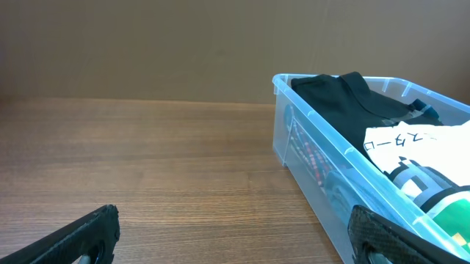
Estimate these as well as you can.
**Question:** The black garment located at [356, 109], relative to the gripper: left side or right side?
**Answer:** Right

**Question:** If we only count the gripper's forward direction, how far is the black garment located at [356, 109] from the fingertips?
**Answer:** Approx. 28.3 cm

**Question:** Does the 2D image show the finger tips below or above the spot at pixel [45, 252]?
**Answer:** Above

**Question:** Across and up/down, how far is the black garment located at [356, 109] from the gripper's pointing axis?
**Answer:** Right 19.0 cm / down 6.1 cm

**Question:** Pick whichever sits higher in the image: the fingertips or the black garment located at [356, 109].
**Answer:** The black garment located at [356, 109]

